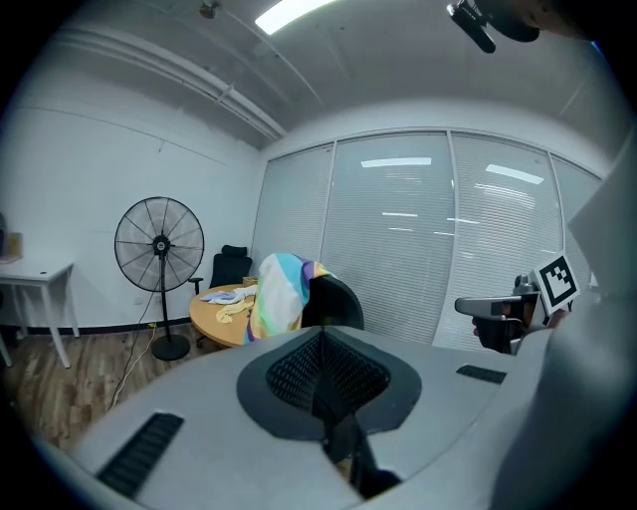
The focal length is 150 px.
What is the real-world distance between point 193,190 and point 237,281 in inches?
48.28

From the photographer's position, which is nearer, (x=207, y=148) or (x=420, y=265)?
(x=420, y=265)

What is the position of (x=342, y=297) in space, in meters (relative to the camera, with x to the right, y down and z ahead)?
(0.043, 0.083, 0.282)

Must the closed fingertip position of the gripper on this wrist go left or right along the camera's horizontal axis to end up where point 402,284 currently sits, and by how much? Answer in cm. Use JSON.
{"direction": "right", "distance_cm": 60.2}

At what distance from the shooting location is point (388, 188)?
112.2 centimetres

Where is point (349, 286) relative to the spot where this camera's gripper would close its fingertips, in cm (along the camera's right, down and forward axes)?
(23.7, 21.6, 112.3)

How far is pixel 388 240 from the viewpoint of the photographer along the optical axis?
110.4 cm

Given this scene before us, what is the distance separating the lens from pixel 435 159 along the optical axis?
0.926 meters

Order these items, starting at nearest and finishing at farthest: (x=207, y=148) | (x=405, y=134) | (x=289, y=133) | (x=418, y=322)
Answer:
(x=418, y=322) → (x=405, y=134) → (x=207, y=148) → (x=289, y=133)

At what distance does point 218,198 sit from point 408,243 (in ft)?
7.085

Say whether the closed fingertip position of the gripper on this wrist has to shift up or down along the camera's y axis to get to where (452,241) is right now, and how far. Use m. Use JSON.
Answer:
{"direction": "up", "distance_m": 0.145}

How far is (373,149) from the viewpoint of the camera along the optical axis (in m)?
1.196

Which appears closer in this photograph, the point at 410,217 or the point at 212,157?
the point at 410,217

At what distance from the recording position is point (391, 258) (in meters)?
1.084

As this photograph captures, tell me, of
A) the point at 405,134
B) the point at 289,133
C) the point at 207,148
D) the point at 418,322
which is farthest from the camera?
the point at 289,133

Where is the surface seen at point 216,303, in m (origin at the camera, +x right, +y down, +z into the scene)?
(-0.671, 0.316, 0.830)

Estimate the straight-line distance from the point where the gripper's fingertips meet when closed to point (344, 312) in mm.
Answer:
194

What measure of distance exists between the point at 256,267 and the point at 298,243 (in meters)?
0.738

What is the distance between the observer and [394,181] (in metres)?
1.098

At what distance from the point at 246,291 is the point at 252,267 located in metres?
0.873

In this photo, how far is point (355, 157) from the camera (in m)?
1.283

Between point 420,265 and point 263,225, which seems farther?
point 263,225

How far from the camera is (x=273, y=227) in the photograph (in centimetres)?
174.9

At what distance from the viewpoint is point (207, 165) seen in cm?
144.1

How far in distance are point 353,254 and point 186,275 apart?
4.826 feet

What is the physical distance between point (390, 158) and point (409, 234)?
69.8 cm

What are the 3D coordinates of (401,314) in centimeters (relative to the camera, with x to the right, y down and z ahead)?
(60.9, 45.2, 100.8)
